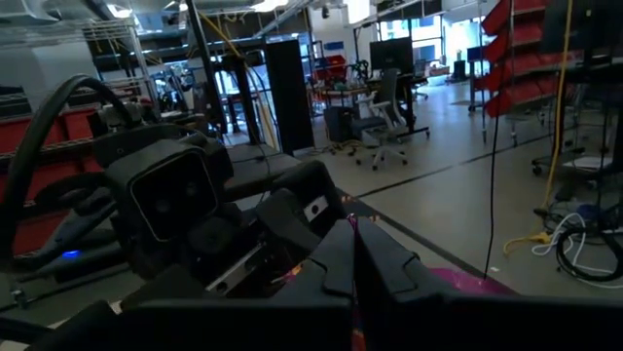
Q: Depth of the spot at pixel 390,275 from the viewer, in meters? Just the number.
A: 0.07
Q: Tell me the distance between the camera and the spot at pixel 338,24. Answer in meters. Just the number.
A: 5.75
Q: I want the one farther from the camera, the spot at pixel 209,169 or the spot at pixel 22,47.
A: spot at pixel 22,47
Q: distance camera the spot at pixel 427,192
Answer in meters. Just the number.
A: 3.16
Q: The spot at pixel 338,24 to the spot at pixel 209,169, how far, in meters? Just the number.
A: 6.23
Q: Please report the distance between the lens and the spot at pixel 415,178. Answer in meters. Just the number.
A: 3.54
